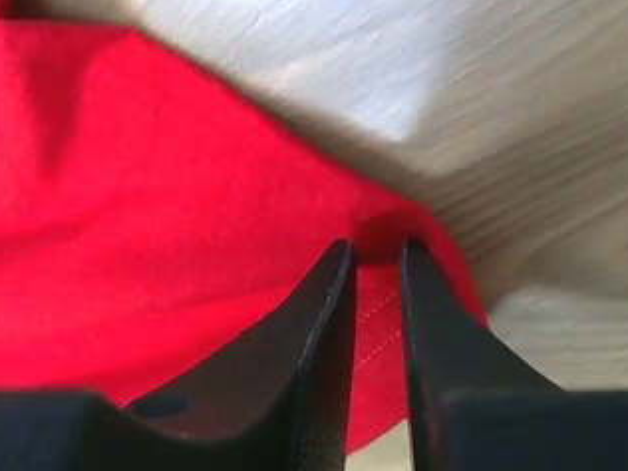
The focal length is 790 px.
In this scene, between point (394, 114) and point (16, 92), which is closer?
point (394, 114)

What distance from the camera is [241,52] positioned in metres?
0.144

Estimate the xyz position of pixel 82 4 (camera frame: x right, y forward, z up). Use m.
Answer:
(-0.045, 0.154, 0.045)

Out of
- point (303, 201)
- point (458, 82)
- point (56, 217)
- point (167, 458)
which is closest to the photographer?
point (167, 458)

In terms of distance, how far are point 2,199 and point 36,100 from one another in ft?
0.099

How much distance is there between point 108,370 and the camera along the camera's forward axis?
0.651 feet

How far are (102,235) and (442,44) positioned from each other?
0.087m

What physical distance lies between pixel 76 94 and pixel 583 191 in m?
0.098

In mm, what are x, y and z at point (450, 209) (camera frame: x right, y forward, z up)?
(25, 144, 5)

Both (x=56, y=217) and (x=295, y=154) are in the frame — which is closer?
(x=295, y=154)

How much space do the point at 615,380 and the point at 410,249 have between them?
4.9cm

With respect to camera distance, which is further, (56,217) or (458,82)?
(56,217)

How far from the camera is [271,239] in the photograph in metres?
0.158

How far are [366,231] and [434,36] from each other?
1.58 inches

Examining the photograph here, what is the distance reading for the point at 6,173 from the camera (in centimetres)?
17.2

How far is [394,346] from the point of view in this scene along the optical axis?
0.161 meters

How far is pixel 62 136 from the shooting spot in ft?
0.537

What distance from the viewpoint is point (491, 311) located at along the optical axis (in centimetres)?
15.3

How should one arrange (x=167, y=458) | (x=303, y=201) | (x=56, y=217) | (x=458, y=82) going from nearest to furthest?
(x=167, y=458) → (x=458, y=82) → (x=303, y=201) → (x=56, y=217)

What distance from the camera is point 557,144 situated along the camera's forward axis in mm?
127

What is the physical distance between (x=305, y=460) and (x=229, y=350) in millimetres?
18

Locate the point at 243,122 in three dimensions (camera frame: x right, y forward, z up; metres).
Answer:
(-0.013, 0.147, 0.021)

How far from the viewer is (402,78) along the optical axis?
13.3 cm
